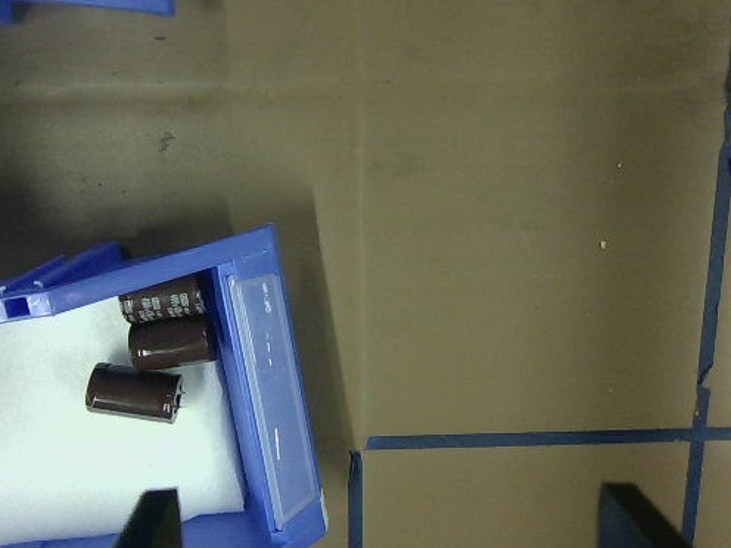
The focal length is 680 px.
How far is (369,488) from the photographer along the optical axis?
1.569 ft

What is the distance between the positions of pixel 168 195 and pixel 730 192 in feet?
1.167

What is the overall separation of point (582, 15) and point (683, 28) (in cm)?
6.2

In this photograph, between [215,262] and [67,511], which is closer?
[215,262]

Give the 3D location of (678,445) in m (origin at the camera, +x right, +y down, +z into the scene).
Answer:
(0.217, 0.119, 0.485)

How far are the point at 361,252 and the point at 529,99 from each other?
5.53 inches

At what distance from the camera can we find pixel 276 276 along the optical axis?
1.181ft

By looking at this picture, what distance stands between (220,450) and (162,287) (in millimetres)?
121

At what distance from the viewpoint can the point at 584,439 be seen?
1.577 ft

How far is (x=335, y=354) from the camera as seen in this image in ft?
1.486

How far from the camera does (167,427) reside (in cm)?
43.1

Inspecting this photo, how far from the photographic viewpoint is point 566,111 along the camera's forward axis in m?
0.423

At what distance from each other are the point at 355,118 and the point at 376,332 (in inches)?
5.48

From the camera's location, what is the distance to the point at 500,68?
414 mm

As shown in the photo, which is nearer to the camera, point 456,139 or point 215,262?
point 215,262

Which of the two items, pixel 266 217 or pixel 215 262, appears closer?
pixel 215 262

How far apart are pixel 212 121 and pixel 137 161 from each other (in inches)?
2.09

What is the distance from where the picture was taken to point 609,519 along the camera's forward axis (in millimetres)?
143

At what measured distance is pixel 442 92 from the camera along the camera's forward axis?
1.364ft

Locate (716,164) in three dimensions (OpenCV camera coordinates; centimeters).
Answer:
(22.1, -6.9, 43.7)

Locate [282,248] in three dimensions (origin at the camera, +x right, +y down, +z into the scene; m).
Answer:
(-0.053, -0.017, 0.433)
